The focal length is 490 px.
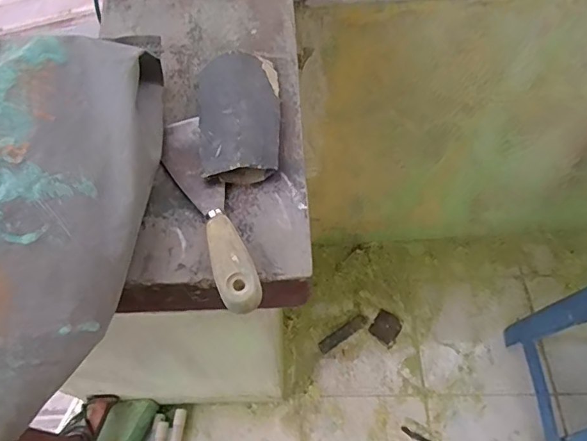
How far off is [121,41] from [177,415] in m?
0.957

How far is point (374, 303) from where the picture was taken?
1300 millimetres

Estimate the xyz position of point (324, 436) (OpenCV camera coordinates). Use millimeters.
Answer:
(71, 507, 1154)

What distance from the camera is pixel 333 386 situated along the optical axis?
3.991 ft

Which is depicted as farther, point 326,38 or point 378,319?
point 378,319

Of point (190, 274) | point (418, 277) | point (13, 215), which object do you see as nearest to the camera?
point (13, 215)

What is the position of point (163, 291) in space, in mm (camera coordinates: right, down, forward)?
(-108, 59, 397)

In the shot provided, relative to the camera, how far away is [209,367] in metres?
0.809

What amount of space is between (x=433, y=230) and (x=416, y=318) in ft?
0.782

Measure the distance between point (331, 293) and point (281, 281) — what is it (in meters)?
0.939

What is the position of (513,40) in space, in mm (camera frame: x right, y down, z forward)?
(352, -289, 810)

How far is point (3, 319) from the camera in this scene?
291 millimetres

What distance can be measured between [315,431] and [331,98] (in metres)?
0.768

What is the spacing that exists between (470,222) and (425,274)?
7.09 inches

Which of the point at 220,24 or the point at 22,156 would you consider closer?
the point at 22,156

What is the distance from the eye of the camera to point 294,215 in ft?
1.349

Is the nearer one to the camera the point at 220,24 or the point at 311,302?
the point at 220,24

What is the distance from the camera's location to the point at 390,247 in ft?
4.467

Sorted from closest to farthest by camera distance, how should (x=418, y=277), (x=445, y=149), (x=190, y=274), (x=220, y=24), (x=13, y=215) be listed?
(x=13, y=215), (x=190, y=274), (x=220, y=24), (x=445, y=149), (x=418, y=277)

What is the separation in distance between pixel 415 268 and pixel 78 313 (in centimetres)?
112.7

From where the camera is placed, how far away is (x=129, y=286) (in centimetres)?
38.4

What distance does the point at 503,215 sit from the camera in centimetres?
129.0

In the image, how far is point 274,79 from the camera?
480 mm
